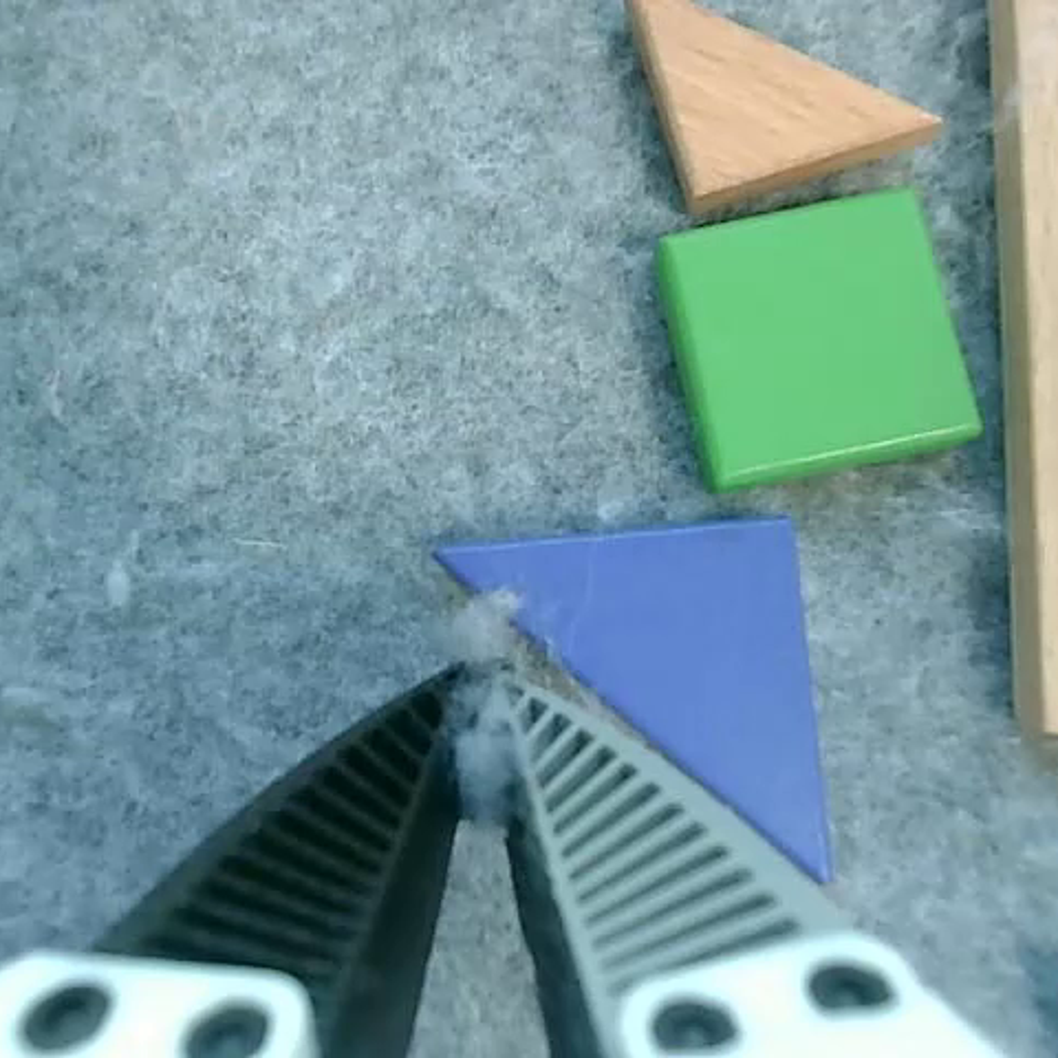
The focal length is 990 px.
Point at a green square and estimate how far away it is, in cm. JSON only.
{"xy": [818, 353], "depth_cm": 12.9}
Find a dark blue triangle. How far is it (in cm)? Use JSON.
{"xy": [682, 622], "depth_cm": 12.7}
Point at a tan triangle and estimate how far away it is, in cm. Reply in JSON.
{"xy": [759, 120], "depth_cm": 13.4}
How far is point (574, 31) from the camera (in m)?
0.147
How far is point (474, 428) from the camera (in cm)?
14.1
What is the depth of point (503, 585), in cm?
12.9
